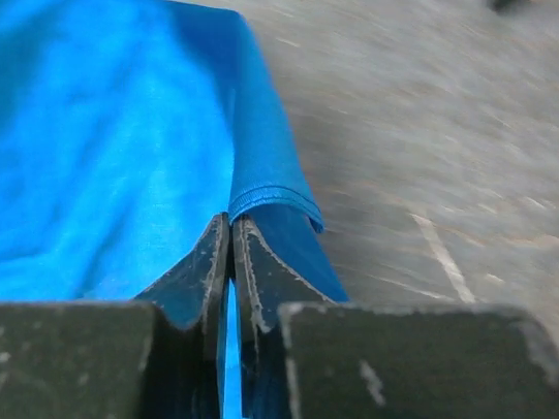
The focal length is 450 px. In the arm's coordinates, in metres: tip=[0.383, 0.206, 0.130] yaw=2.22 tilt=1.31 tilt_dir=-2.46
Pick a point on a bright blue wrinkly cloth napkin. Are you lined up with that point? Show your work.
Bright blue wrinkly cloth napkin: pixel (27, 181)
Spot straight below the gripper: (257, 285)
Offset right in the image ≈ -0.153 m
Offset up in the image ≈ 0.071 m
Image right, in the arm's axes = (cos(yaw), sin(yaw)) = (cos(2.22), sin(2.22)) = (-0.605, 0.797)
Image up, in the arm's axes = (-sin(yaw), cos(yaw)) = (-0.797, -0.605)
Move = offset right × image right + offset up × image up = -0.153 × (-0.605, 0.797) + 0.071 × (-0.797, -0.605) = (0.036, -0.165) m
Target = tip + move = (0.383, 0.206) + (0.036, -0.165) = (0.419, 0.041) m
Length of the move = √(0.036² + (-0.165)²) = 0.169 m
Lined up (within 0.02 m)? 0.169 ≥ 0.02, so no
